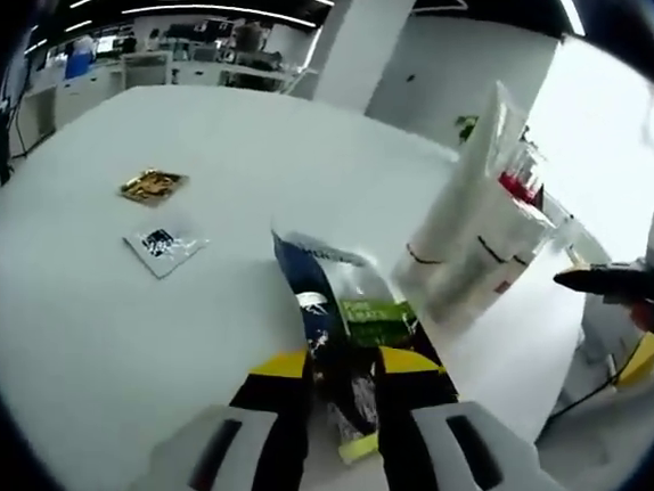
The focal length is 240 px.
**Question:** For the white pillar near (357, 34) and point (288, 346), which is farther from the camera?
**Answer:** white pillar near (357, 34)

**Question:** Guess how far point (316, 169) is from the lens. In cm, please. Digits only.
**Answer:** 35.2

**Question:** Estimate the camera's range to point (375, 38). In cm, please. Digits only.
**Answer:** 197.5

**Question:** Range to point (163, 89), in cm? Digits only.
**Answer:** 57.8

**Question:** What's the distance to point (389, 234) from the camera position, in cm? Digits only.
**Answer:** 27.4

**Question:** Point (522, 294) or point (389, 95): which one is farther away from the camera?
**Answer:** point (389, 95)

